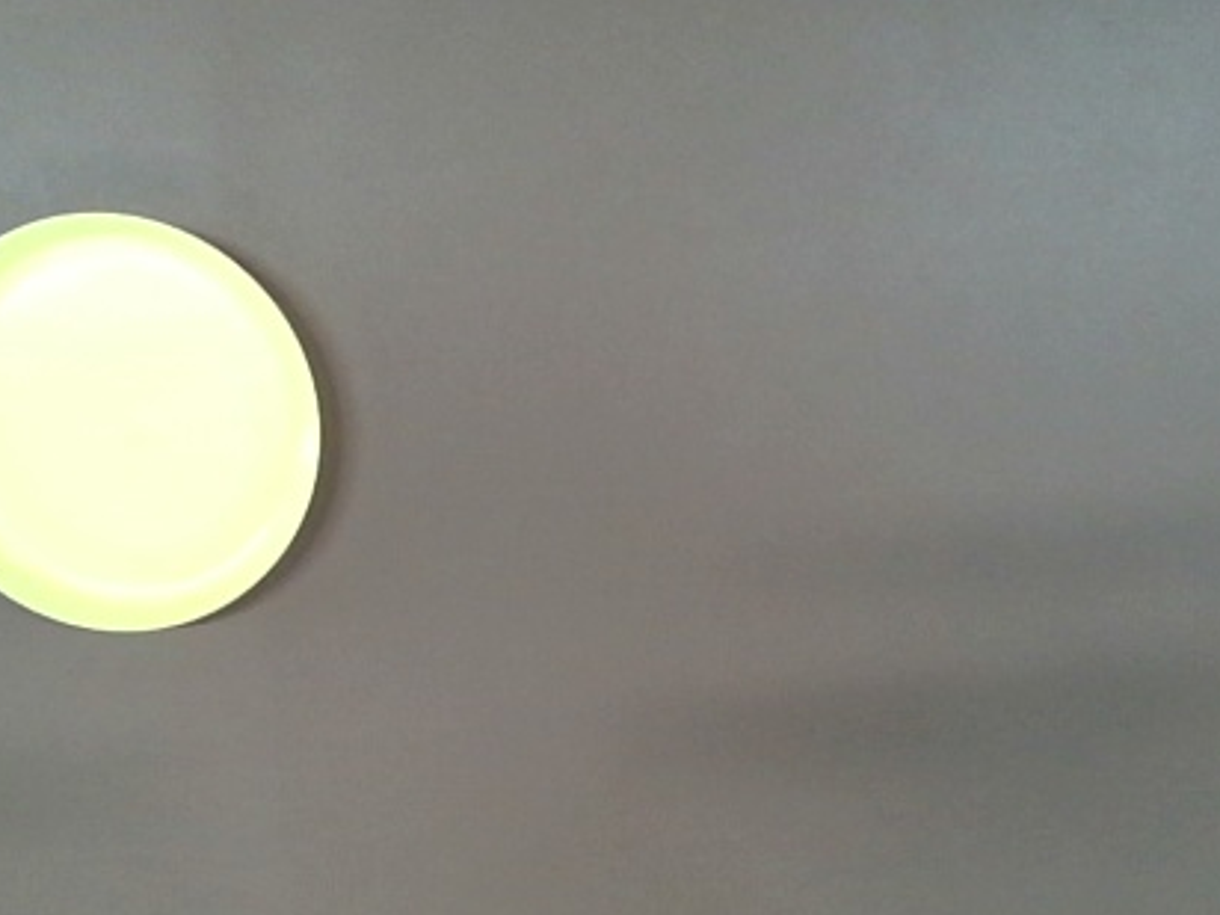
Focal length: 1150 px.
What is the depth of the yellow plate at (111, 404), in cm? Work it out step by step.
Actual span ≈ 18.6 cm
Edges: (111, 214), (111, 629)
Span in the image = 629 − 214 = 415 px
Distance from the camera = focal length × actual span / span in the image = 1150 × 18.6 / 415 = 51.5 cm
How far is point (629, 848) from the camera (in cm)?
56.6
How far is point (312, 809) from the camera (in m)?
0.562
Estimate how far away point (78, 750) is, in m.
0.556
